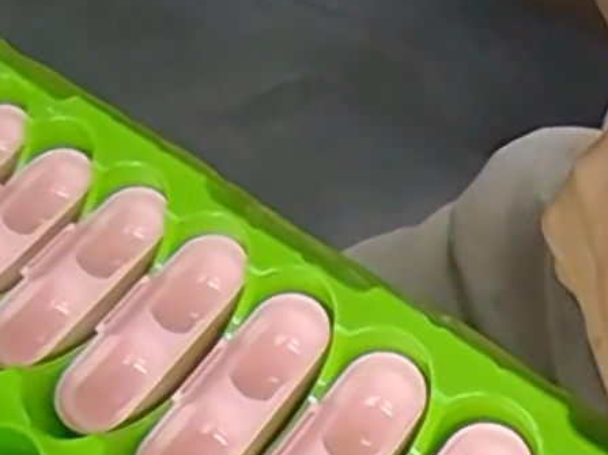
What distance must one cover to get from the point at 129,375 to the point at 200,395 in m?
0.03

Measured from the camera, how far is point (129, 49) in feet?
4.29

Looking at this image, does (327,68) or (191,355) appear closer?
(191,355)

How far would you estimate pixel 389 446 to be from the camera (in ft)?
0.77

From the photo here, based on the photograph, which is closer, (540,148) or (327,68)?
(540,148)

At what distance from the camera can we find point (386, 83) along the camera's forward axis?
1.29m

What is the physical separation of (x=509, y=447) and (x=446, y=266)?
0.818 feet

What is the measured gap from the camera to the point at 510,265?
1.507 feet

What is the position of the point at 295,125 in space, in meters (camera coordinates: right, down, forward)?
(-0.011, -0.138, 1.285)

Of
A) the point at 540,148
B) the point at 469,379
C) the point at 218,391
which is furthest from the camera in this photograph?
the point at 540,148

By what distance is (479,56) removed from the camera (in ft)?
4.22

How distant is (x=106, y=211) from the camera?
287mm

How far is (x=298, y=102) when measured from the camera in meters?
1.29

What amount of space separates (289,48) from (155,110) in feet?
0.73

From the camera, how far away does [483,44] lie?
1.28 meters

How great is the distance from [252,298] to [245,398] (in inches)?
1.08

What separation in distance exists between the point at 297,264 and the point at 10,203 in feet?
0.32

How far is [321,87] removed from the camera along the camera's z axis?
130.0 centimetres

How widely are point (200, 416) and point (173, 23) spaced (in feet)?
3.73

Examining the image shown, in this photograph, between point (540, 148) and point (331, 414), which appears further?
point (540, 148)

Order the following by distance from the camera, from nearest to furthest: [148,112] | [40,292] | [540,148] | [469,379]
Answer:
1. [469,379]
2. [40,292]
3. [540,148]
4. [148,112]

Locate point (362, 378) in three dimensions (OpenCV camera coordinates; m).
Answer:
(0.015, 0.039, 0.247)

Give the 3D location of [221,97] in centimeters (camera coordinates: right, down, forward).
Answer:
(-11.0, -17.5, 127.5)
